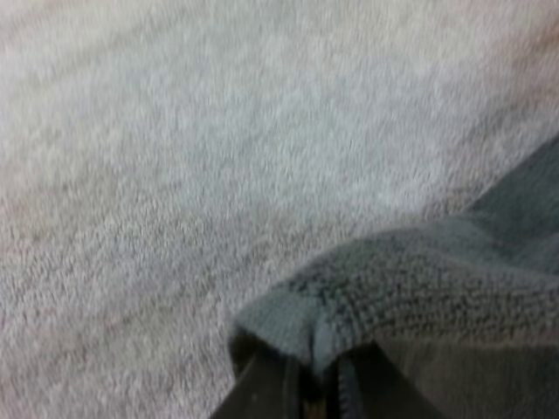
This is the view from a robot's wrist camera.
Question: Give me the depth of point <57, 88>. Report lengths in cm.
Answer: Somewhere near 27.7 centimeters.

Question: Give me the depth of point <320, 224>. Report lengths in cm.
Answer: Somewhere near 27.0 centimeters.

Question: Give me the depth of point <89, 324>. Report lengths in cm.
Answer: Somewhere near 25.1 centimeters.

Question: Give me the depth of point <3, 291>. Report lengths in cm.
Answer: Somewhere near 25.2 centimeters.

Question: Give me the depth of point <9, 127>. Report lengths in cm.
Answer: Somewhere near 27.1 centimeters.

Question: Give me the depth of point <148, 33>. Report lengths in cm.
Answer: Somewhere near 28.9 centimeters.

